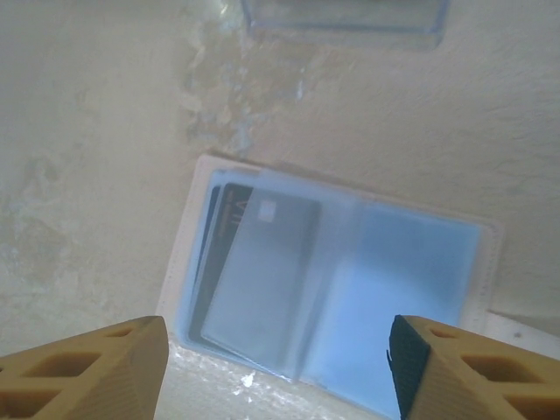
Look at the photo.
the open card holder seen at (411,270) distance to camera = 0.165 m
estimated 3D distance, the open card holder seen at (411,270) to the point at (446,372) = 0.105 m
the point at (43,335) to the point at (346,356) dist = 0.197 m
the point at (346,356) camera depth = 0.169 m
